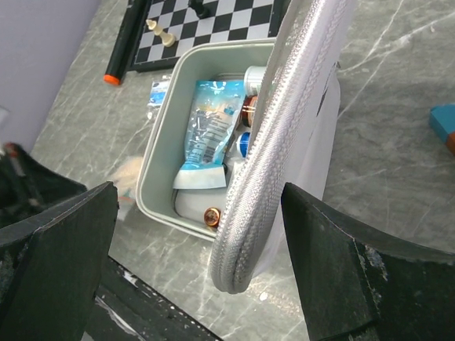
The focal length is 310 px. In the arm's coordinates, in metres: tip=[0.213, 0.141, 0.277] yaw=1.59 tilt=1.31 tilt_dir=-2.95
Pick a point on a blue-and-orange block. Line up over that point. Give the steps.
Blue-and-orange block: at (442, 121)
Where the gripper would land: (328, 239)
Offset right in the picture ≈ 0.132 m
Offset up in the picture ≈ 0.105 m
Picture right, in the arm's axes = (cos(yaw), sin(yaw)) = (cos(1.59), sin(1.59)) = (-0.019, 1.000)
Picture up, in the arm's axes = (-sin(yaw), cos(yaw)) = (-1.000, -0.019)
Move = offset right × picture right + offset up × picture up = 0.132 × (-0.019, 1.000) + 0.105 × (-1.000, -0.019) = (-0.108, 0.130) m
New position = tip + move = (0.213, 0.141) + (-0.108, 0.130) = (0.105, 0.271) m
Distance to move = √((-0.108)² + 0.130²) = 0.169 m
Already lined up (within 0.02 m)? 0.169 ≥ 0.02, so no
